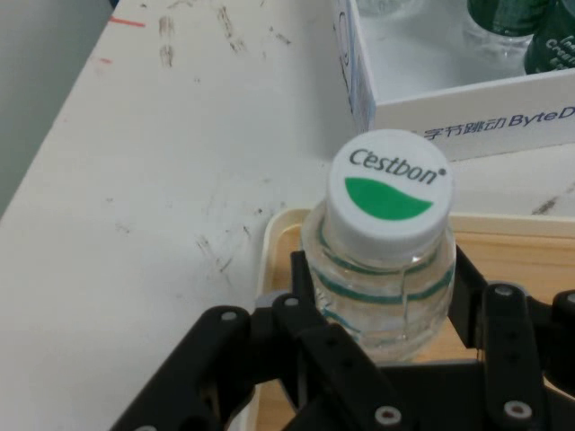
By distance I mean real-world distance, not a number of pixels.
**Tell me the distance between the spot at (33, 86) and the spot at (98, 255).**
286 mm

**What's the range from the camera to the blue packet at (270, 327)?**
The camera can't see the blue packet from here.

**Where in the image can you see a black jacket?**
This photo doesn't show any black jacket.

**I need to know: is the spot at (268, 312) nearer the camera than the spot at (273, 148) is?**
yes

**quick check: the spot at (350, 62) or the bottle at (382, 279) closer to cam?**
the bottle at (382, 279)

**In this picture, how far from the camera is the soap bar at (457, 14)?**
I don't see any soap bar in this image.

